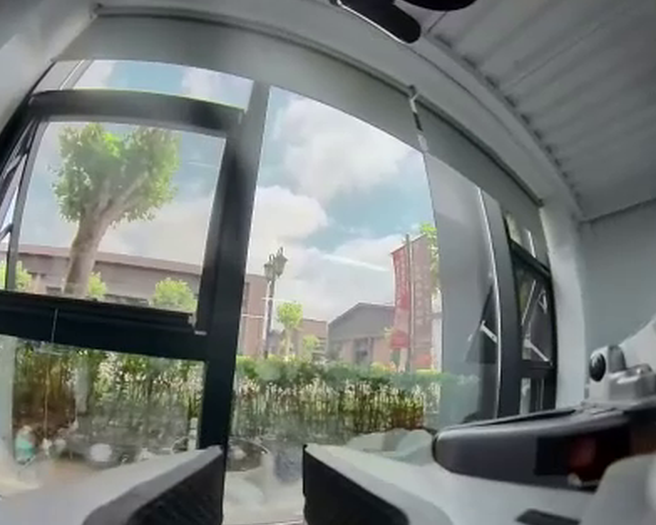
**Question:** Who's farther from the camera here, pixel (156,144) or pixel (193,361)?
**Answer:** Pixel (156,144).

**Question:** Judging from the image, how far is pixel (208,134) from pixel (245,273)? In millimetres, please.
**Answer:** Approx. 586 mm.

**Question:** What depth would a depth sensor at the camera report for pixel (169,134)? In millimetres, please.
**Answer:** Approx. 798 mm.

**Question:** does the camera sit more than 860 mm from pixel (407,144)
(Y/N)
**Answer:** Y.

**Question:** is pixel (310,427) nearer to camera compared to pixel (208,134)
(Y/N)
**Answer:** Y.

